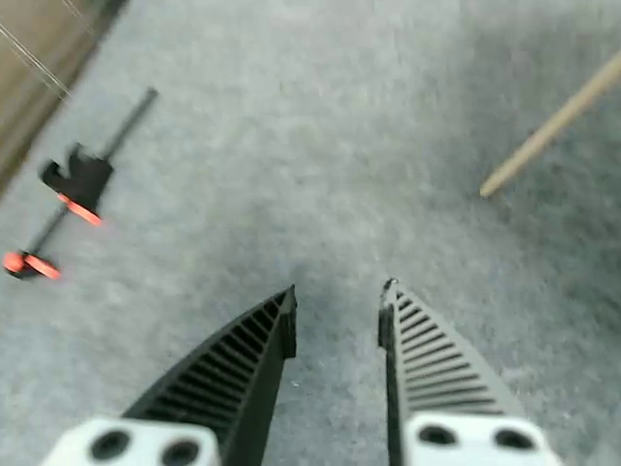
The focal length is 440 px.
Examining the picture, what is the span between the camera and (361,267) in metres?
0.230

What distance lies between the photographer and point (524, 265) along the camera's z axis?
199 mm

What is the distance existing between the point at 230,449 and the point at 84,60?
56.4cm

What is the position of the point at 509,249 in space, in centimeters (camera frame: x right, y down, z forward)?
(9.3, 0.8, 20.5)

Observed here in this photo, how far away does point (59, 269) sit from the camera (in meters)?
0.319

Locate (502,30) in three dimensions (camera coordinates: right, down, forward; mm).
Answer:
(117, -123, 268)

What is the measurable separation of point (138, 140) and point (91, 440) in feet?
1.061

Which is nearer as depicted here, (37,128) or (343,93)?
(343,93)

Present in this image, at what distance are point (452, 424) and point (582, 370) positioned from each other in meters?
0.130

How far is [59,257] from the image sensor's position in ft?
1.068

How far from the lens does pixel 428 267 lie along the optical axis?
216mm

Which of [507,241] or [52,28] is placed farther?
[52,28]

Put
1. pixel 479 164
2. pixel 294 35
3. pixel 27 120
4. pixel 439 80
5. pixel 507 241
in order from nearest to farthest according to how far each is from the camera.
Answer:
pixel 507 241 → pixel 479 164 → pixel 439 80 → pixel 294 35 → pixel 27 120

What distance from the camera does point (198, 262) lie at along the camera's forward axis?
27.3 cm

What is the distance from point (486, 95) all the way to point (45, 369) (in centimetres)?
31.6

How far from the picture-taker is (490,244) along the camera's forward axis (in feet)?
0.686

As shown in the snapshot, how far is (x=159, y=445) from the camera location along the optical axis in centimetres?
7.2

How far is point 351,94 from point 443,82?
59 mm

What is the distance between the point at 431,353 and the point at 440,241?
130 millimetres

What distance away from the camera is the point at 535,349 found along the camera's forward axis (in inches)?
7.17

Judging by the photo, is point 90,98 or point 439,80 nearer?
point 439,80

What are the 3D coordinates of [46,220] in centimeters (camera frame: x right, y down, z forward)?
(-21.4, -0.9, 35.6)

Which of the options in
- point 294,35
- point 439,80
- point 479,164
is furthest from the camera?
point 294,35
